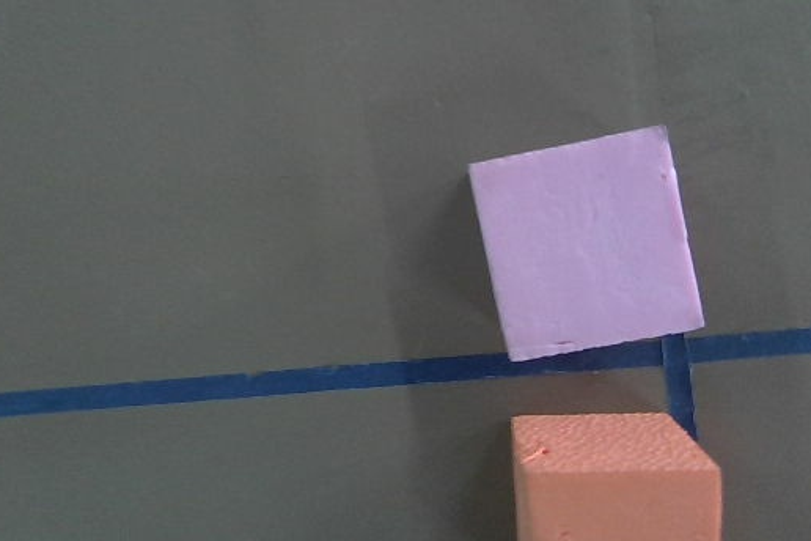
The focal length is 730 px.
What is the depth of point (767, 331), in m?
0.27
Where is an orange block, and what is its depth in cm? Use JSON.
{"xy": [618, 493], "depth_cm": 20.9}
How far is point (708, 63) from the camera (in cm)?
27.5
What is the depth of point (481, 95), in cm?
28.2
